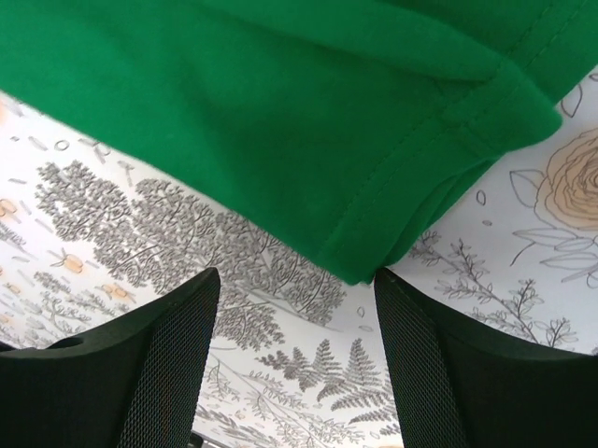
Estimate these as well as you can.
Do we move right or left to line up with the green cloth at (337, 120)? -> right
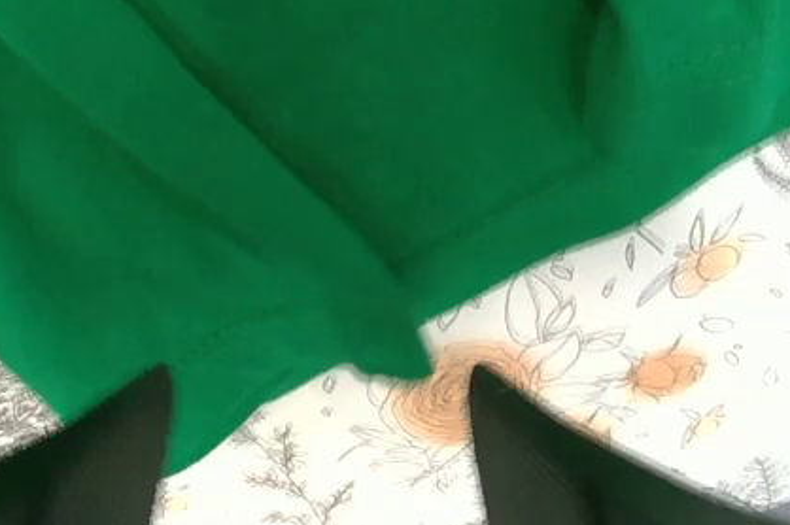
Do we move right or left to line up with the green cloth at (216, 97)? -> left
